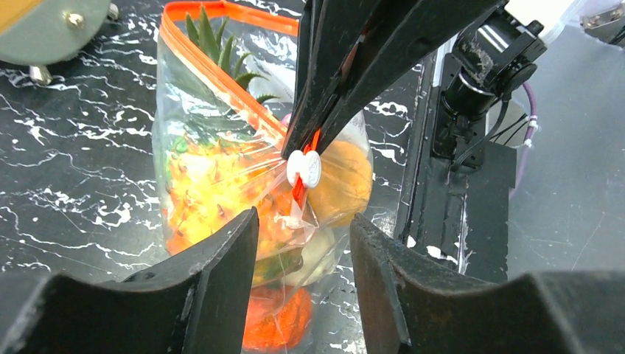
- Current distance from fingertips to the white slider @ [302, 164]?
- Straight-line range from the fingertips to the white slider @ [302, 164]: 1.3 inches.
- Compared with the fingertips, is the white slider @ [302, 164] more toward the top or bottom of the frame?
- The white slider @ [302, 164] is nearer the top of the frame than the fingertips.
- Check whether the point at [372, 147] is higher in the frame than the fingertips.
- Yes.
